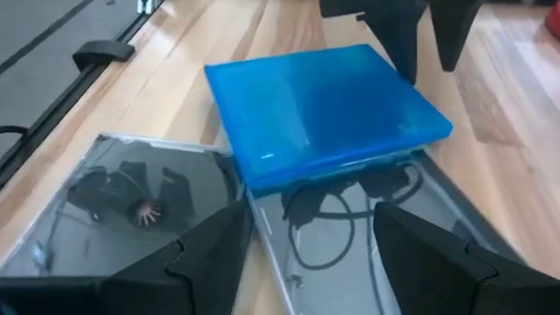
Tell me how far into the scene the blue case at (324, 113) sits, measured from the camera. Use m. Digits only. 0.246
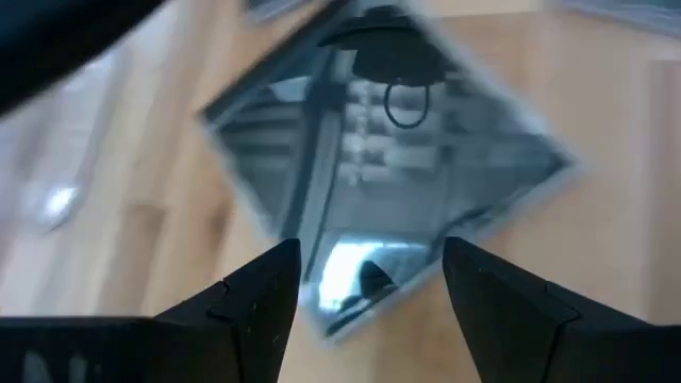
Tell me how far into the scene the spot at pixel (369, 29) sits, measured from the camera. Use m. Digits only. 0.187
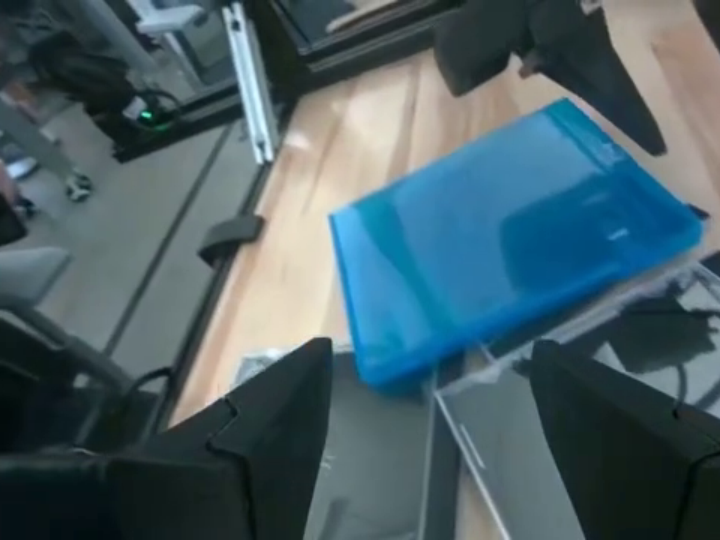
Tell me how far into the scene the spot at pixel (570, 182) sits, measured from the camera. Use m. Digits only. 0.253
